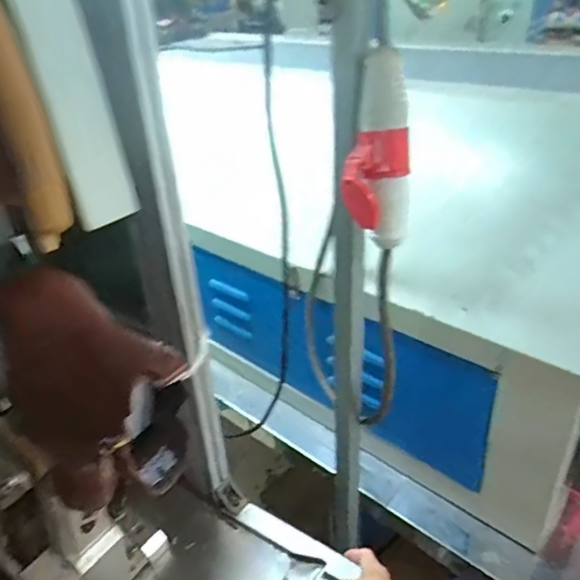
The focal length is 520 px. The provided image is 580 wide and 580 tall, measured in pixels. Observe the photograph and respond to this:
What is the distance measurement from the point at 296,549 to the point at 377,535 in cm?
48.7

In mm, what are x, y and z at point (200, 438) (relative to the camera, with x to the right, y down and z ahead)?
(-118, 195, 689)

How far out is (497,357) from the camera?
69.2cm

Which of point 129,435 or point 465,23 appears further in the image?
point 465,23

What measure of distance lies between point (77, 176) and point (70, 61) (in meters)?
0.078

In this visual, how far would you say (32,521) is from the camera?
55.5 cm

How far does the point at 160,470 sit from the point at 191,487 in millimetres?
446

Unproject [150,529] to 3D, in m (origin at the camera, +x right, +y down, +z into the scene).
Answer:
(-0.186, 0.318, 0.696)

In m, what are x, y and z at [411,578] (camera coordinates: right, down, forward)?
(0.240, 0.569, 1.033)

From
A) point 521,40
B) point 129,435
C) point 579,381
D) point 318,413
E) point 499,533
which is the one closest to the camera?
point 129,435

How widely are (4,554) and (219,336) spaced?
0.641 m

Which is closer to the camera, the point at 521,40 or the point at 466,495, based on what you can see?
the point at 466,495

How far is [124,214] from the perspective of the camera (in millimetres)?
403

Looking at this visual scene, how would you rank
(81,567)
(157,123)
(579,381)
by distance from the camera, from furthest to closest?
(579,381) → (81,567) → (157,123)

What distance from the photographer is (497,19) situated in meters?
2.261

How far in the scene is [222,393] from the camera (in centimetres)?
112.7

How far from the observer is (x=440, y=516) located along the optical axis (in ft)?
2.823

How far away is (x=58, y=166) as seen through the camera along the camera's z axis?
0.353 metres

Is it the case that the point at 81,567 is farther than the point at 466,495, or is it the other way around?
the point at 466,495

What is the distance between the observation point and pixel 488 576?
2.546 feet

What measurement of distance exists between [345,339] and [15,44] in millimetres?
510

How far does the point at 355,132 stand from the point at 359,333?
266 millimetres

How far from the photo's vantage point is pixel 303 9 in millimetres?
519
